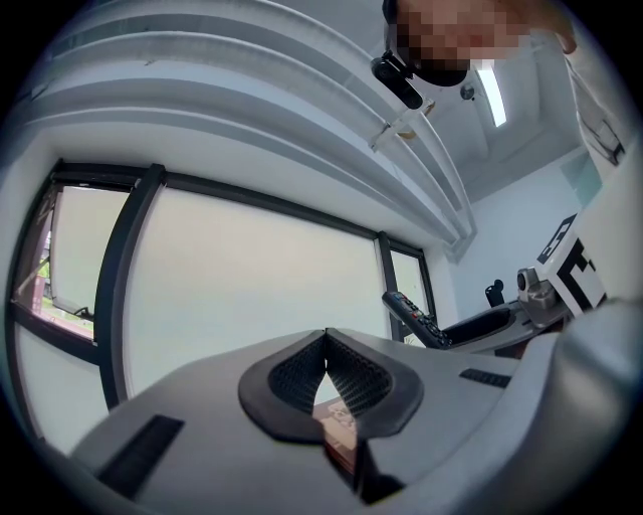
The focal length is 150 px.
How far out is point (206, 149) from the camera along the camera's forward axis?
0.484m

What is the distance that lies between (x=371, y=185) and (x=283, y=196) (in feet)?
2.050

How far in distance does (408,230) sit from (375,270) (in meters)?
0.527

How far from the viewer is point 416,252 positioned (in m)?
1.646

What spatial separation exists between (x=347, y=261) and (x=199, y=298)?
905 millimetres

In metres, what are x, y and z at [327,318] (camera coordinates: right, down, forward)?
(0.034, 0.358, 0.844)

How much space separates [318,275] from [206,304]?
2.002 feet

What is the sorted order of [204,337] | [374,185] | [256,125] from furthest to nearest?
[374,185], [256,125], [204,337]

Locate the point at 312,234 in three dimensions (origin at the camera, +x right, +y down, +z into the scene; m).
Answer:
(-0.054, -0.144, 0.992)

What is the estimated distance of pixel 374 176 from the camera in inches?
39.74

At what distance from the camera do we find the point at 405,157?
2.621 feet

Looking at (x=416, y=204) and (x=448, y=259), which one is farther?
(x=448, y=259)

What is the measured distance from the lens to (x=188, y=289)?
522 mm

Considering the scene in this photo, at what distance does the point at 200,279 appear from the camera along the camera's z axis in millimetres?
563

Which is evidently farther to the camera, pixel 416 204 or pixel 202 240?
pixel 416 204

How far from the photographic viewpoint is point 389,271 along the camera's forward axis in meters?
1.208

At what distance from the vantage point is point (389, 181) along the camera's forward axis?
1051 millimetres

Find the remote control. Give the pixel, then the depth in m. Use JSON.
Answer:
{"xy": [414, 319], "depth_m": 0.147}
